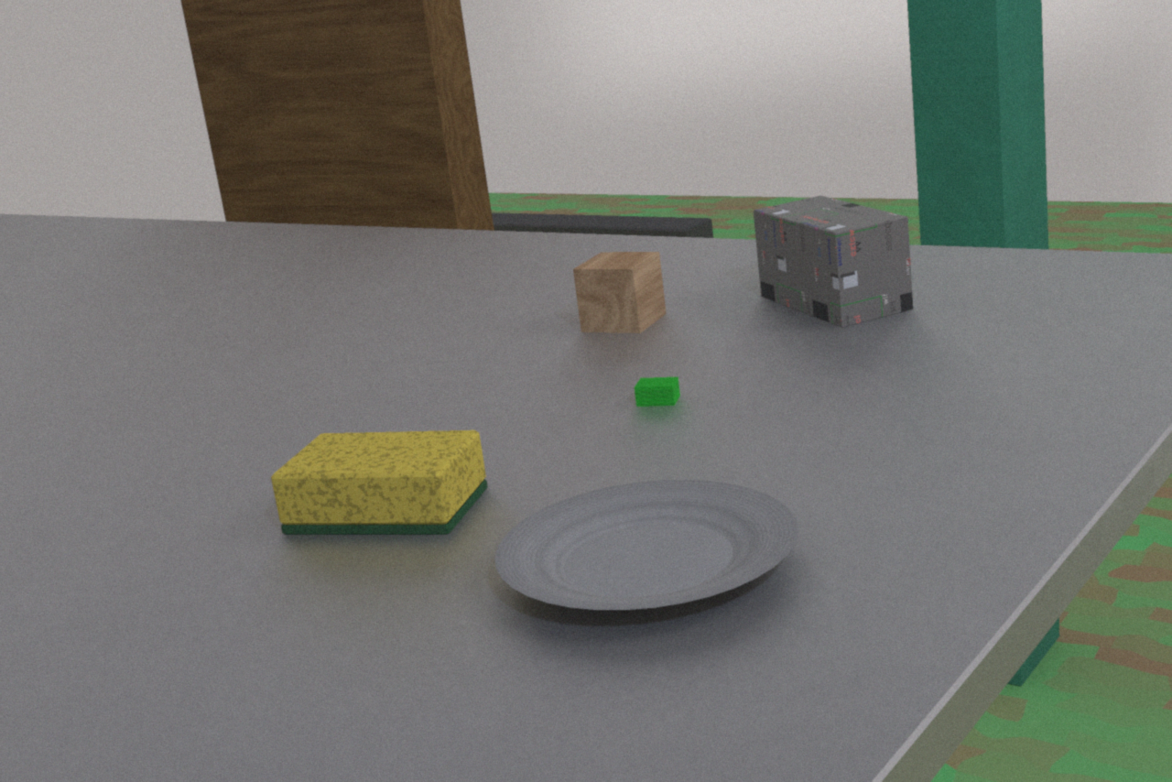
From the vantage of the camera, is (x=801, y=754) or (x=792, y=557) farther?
(x=792, y=557)

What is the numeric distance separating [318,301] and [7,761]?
2.567 feet

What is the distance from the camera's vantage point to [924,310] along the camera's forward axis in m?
1.14

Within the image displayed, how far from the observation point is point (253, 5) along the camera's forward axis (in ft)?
7.34

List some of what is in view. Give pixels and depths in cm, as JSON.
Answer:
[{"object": "block", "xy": [656, 391], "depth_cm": 100.6}, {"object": "box", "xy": [834, 259], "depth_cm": 111.0}]

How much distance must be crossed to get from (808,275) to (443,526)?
43.0cm

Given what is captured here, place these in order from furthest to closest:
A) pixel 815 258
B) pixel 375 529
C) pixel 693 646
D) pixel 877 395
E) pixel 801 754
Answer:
pixel 815 258
pixel 877 395
pixel 375 529
pixel 693 646
pixel 801 754

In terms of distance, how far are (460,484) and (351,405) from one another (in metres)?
0.26

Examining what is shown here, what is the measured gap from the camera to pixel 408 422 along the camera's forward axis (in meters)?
1.04

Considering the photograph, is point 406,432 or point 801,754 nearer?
point 801,754

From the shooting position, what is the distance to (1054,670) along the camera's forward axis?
95.06 inches

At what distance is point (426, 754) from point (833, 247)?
1.964 feet

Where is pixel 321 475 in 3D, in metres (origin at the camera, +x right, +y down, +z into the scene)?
(-0.151, 0.048, 0.856)

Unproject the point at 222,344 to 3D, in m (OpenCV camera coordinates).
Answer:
(-0.316, -0.040, 1.304)

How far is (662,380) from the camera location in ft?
3.33

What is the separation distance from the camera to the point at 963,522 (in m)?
0.78

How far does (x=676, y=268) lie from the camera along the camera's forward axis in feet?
4.45

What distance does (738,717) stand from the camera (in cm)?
62.6
